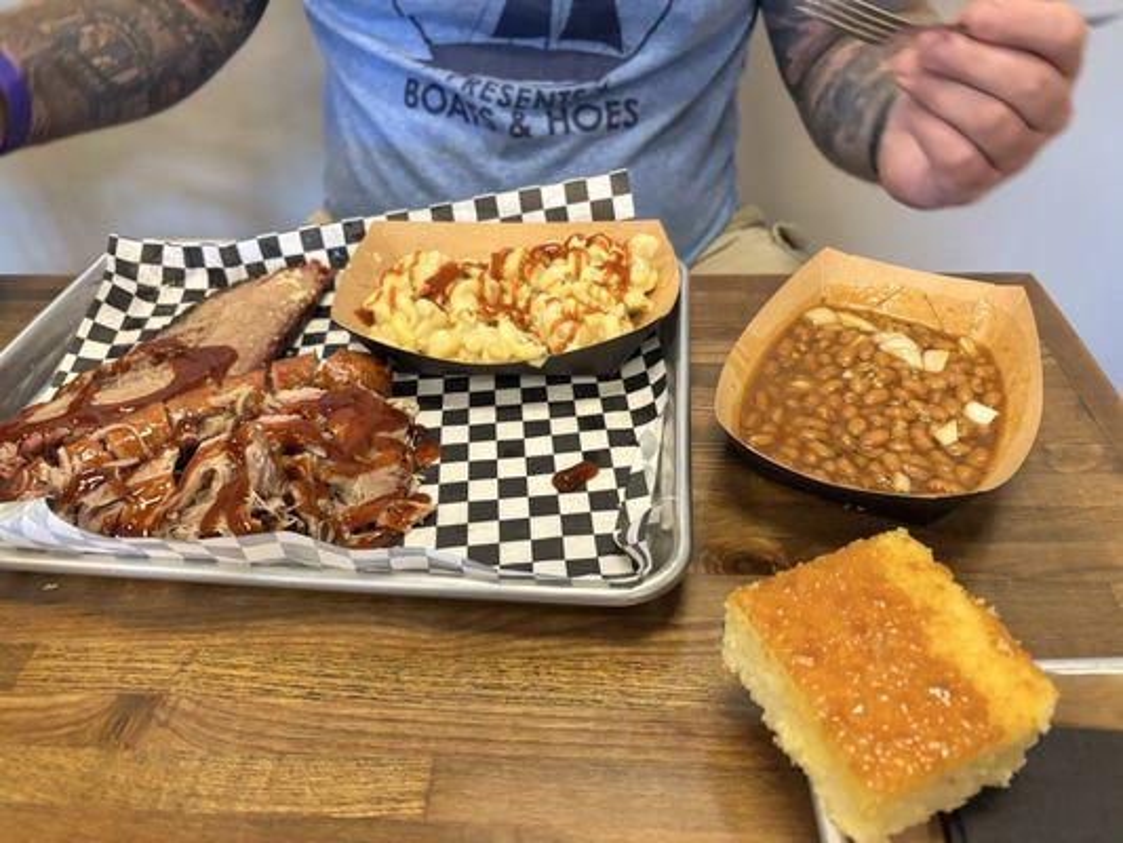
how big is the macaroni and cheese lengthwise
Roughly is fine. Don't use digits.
five inches
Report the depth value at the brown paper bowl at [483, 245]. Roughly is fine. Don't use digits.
twenty-four inches
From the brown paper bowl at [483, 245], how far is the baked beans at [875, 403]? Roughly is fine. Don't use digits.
eight inches
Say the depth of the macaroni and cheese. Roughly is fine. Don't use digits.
twenty-three inches
